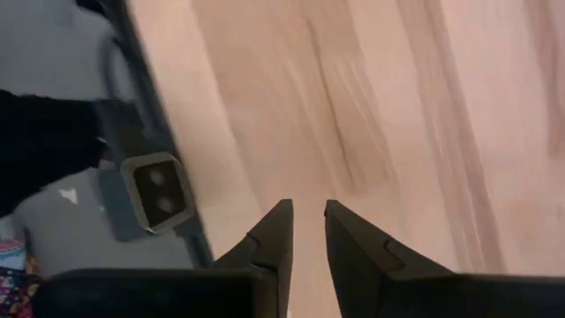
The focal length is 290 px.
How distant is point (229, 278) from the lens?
0.113ft

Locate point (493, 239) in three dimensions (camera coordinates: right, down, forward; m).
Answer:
(0.125, 0.047, 0.168)

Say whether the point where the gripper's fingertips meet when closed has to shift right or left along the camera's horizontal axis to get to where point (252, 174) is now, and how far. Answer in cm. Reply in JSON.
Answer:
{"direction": "left", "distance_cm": 3.2}

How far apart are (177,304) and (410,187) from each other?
0.166 metres

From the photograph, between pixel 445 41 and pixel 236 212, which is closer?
pixel 445 41

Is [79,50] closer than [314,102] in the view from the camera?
No

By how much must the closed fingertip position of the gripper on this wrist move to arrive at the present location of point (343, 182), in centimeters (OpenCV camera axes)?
(2.8, -0.5, 7.3)

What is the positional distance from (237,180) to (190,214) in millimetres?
40

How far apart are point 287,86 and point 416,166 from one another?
0.093 meters

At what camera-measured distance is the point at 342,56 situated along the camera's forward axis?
171 millimetres

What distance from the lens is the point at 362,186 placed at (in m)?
0.180

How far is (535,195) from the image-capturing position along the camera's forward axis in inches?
6.29

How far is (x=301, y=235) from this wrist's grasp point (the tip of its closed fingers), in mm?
91

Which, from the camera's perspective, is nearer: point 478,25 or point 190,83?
point 478,25

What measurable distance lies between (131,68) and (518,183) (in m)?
0.256

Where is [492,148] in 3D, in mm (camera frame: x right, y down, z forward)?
(118, -7, 161)

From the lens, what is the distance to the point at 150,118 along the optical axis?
0.203 meters

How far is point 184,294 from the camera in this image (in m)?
0.035

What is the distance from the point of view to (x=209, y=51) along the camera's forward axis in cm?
18.8

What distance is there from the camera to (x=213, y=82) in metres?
0.191

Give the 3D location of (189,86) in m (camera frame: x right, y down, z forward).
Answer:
(-0.065, -0.051, 0.195)

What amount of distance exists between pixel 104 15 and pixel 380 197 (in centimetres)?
22.8

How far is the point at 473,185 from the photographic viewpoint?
16.6cm

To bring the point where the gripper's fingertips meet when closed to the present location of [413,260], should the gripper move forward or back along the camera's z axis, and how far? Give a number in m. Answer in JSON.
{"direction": "back", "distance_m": 0.046}

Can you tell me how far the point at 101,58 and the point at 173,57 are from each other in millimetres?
58
